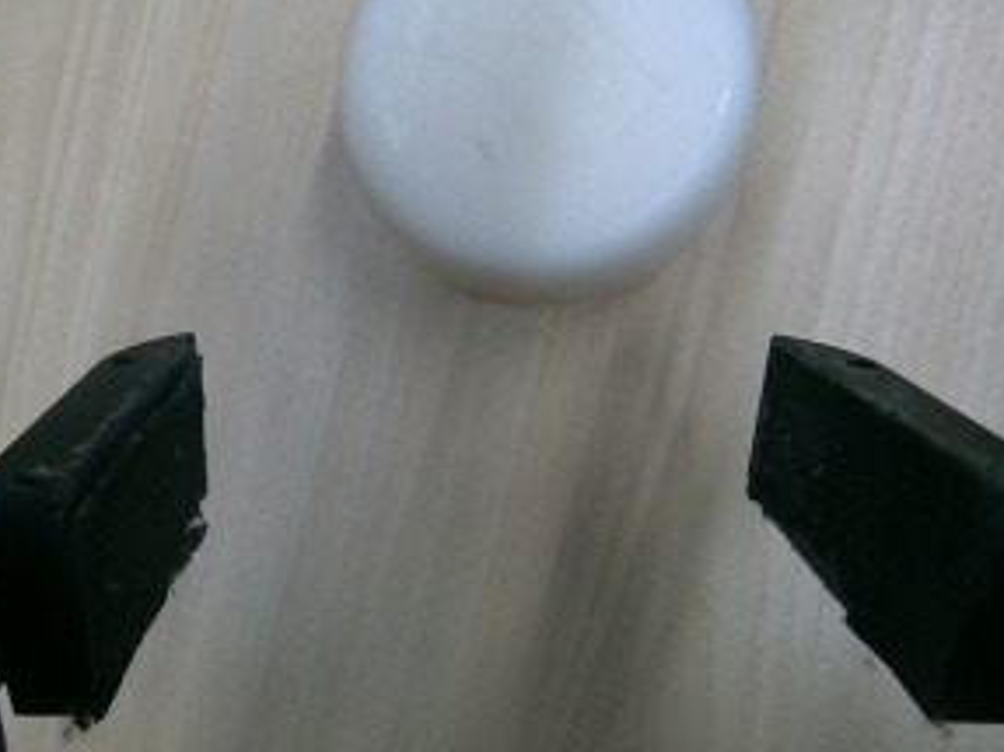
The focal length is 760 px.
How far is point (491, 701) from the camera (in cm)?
14.5
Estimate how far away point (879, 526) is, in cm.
7.6
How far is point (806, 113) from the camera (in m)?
0.139
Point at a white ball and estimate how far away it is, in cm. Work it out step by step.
Position in the image: (550, 68)
Opposite edges: (341, 106), (753, 106)
Size in the image = 753 − 341 = 412 px
Actual size ≈ 6.2 cm
Distance from the camera = focal length × actual size / size in the image = 760 × 6.2 / 412 = 11.4 cm
